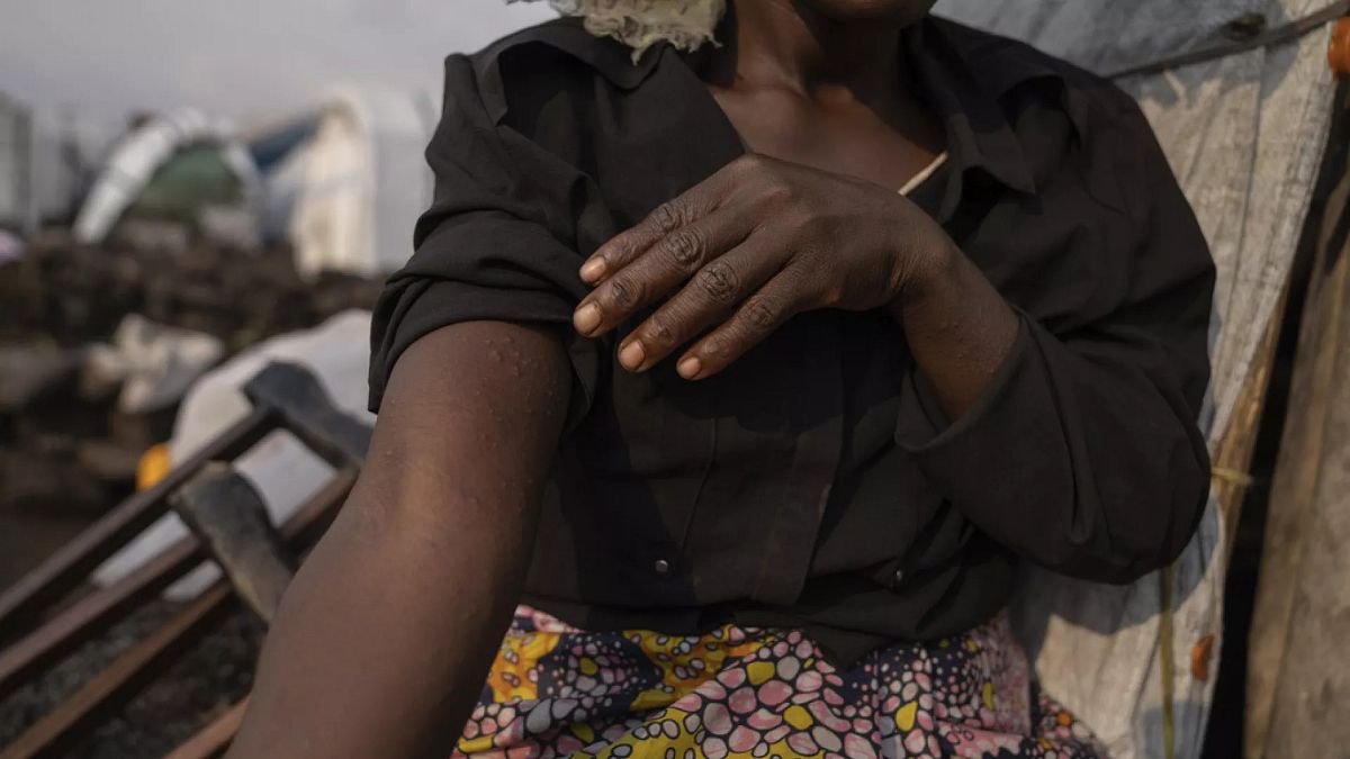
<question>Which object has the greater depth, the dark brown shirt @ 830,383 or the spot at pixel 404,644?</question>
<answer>That's the dark brown shirt @ 830,383.</answer>
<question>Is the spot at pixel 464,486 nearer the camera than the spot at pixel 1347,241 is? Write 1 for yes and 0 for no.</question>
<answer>1</answer>
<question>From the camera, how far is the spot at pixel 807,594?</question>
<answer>Roughly 103.5 centimeters.</answer>
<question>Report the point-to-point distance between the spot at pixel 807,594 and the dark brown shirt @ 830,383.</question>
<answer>Roughly 12.6 centimeters in a straight line.</answer>
